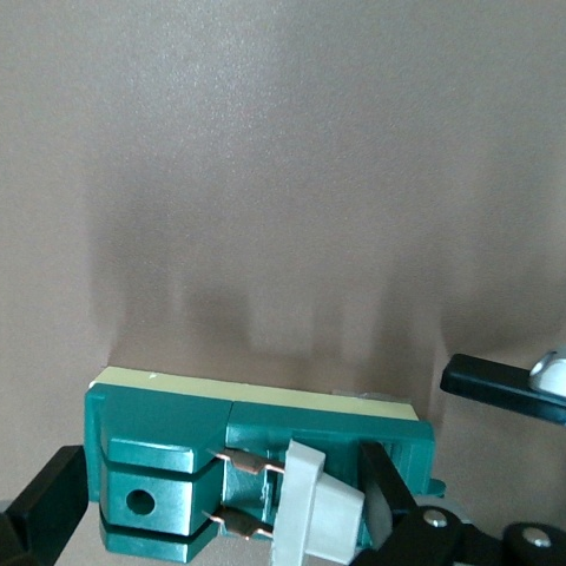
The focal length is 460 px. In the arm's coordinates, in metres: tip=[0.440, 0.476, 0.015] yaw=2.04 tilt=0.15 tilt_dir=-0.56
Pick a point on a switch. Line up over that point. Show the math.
Switch: at (153, 465)
Going straight down, the gripper lands at: (221, 450)
Gap right in the image ≈ -0.014 m
Gap up in the image ≈ 0.014 m (measured parallel to the ground, though from here the point appears below the landing spot)
Image right, in the arm's axes = (cos(yaw), sin(yaw)) = (cos(2.04), sin(2.04)) = (-0.452, 0.892)
Image up, in the arm's axes = (-sin(yaw), cos(yaw)) = (-0.892, -0.452)
Move = gap right × image right + gap up × image up = -0.014 × (-0.452, 0.892) + 0.014 × (-0.892, -0.452) = (-0.006, -0.019) m
Goal = tip + move = (0.440, 0.476) + (-0.006, -0.019) = (0.434, 0.457) m
Length of the move = √((-0.006)² + (-0.019)²) = 0.01992 m
Already lined up (within 0.02 m)? 0.01992 < 0.02, so yes
